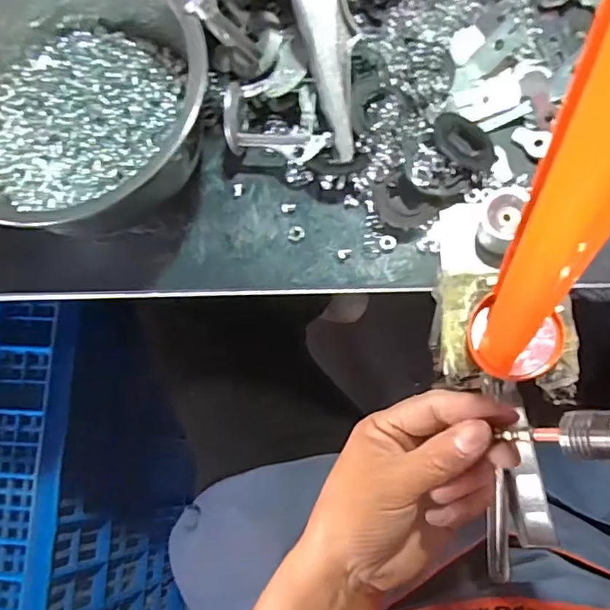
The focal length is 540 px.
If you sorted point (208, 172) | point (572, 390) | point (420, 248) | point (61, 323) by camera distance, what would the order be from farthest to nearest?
point (61, 323) → point (208, 172) → point (420, 248) → point (572, 390)

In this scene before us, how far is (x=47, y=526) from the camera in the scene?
54.3 centimetres

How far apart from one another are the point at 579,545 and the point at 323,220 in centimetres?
30.0

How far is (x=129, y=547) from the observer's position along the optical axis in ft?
2.40

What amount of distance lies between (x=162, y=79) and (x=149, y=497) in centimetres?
64.6

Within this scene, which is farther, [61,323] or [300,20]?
[61,323]

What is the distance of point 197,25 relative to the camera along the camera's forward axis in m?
0.36

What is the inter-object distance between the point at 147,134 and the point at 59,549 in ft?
1.45

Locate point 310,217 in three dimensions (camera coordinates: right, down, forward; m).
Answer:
(0.006, -0.057, 0.393)

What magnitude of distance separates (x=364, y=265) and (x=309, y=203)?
0.06m

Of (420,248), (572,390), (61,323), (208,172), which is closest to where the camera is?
(572,390)

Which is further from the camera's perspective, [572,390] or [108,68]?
[108,68]

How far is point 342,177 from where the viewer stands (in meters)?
0.39

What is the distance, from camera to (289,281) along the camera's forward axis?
14.90 inches

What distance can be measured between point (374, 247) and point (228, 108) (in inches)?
5.14

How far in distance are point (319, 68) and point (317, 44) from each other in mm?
13

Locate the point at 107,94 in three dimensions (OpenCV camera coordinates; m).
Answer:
(-0.137, -0.143, 0.426)

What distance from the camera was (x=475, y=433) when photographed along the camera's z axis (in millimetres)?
230

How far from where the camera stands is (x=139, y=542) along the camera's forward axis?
0.75 metres

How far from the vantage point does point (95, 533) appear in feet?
2.08

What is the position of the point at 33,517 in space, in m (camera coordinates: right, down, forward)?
(-0.278, 0.222, 0.544)

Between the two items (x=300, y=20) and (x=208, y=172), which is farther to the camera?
(x=208, y=172)

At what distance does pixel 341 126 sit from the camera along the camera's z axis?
1.251 feet
